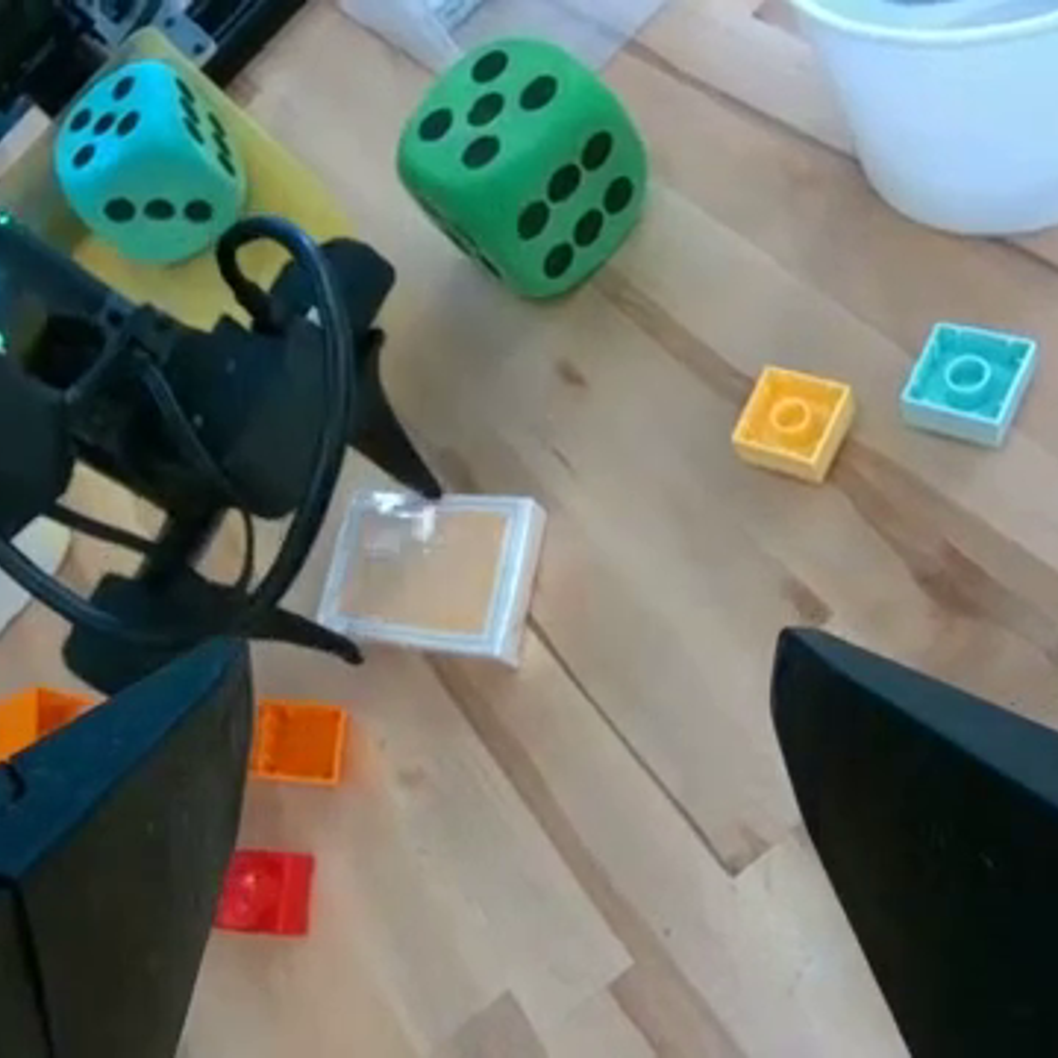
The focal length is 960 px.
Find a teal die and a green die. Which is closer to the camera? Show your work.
Teal die: at (148, 171), depth ≈ 52.2 cm
Green die: at (521, 163), depth ≈ 37.5 cm
Compare the depths: 37.5 < 52.2
Closer to the camera: green die
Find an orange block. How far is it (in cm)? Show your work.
Location: (301, 739)
Edges: (295, 779), (302, 703)
Apparent size = √((302 - 295)² + (779 - 703)²) = 76 px
Physical size ≈ 3.1 cm
Distance = focal length × physical size / apparent size = 960 × 3.1 / 76 = 39.2 cm
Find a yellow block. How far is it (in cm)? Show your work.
Location: (794, 415)
Edges: (777, 471), (810, 374)
Apparent size = √((810 - 777)² + (471 - 374)²) = 102 px
Physical size ≈ 3.7 cm
Distance = focal length × physical size / apparent size = 960 × 3.7 / 102 = 34.8 cm
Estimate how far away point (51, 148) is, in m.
0.600
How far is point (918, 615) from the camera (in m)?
0.320
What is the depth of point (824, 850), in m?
0.096
